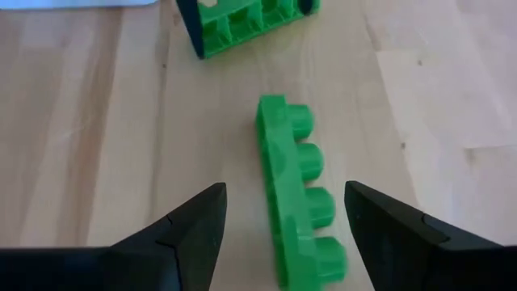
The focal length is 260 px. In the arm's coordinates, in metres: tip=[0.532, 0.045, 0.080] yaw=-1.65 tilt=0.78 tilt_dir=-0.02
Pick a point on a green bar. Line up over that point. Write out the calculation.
Green bar: pixel (295, 201)
Going straight down, the gripper lands at: (282, 209)
Gap right in the picture ≈ 0.008 m
Gap up in the picture ≈ 0.005 m
Picture right, in the arm's axes = (cos(yaw), sin(yaw)) = (cos(-1.65), sin(-1.65)) = (-0.079, -0.997)
Picture up, in the arm's axes = (-sin(yaw), cos(yaw)) = (0.997, -0.079)
Move = gap right × picture right + gap up × picture up = 0.008 × (-0.079, -0.997) + 0.005 × (0.997, -0.079) = (0.004, -0.008) m
Goal = tip + move = (0.532, 0.045) + (0.004, -0.008) = (0.536, 0.037) m
Distance to move = √(0.004² + (-0.008)²) = 0.009 m
Lined up before moving (within 0.02 m)? 0.009 < 0.02, so yes
